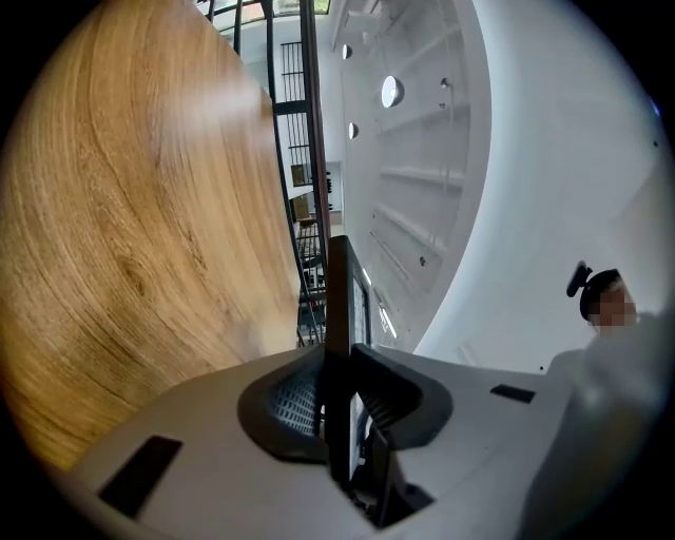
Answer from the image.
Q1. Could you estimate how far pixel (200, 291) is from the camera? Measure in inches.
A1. 7.0 inches

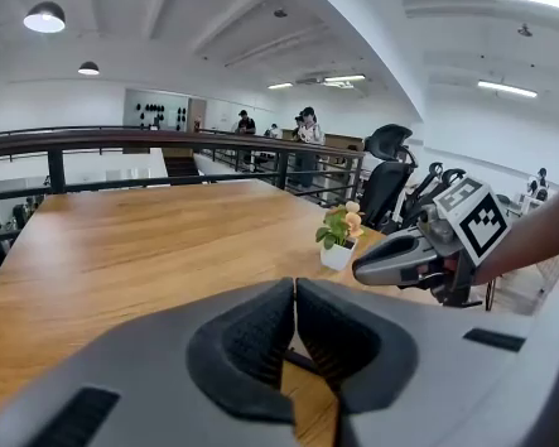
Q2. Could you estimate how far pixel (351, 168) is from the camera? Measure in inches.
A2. 86.6 inches

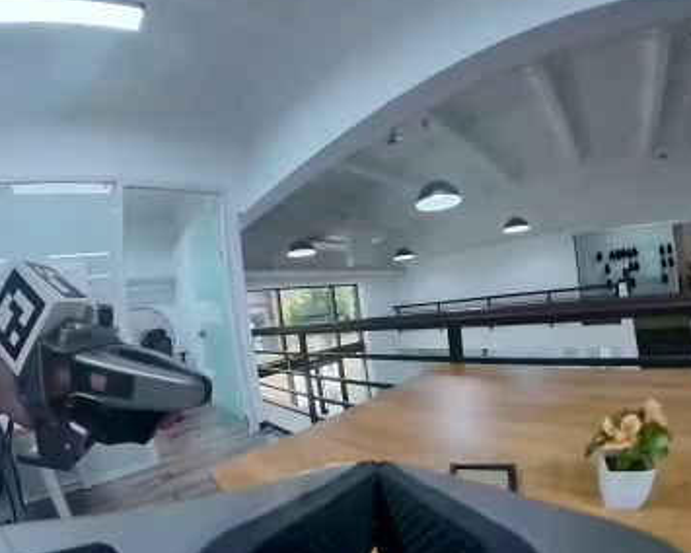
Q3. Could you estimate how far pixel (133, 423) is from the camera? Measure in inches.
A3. 8.4 inches

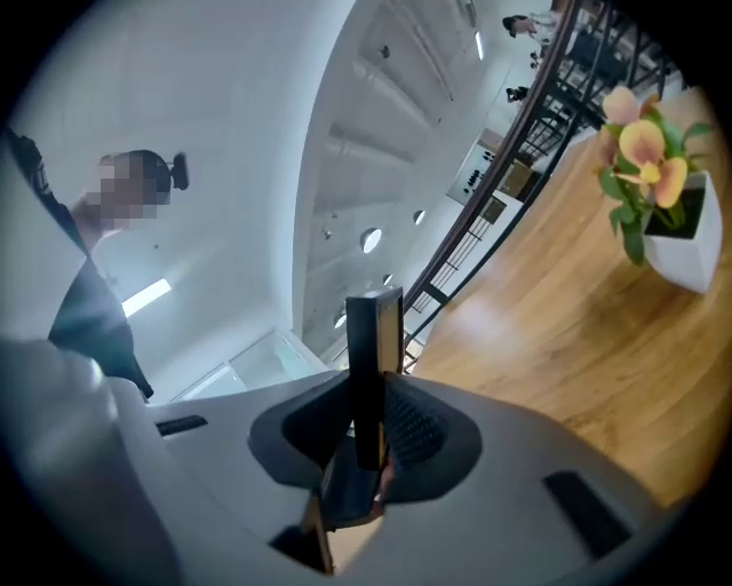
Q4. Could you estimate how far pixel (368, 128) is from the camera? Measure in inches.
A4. 101.9 inches

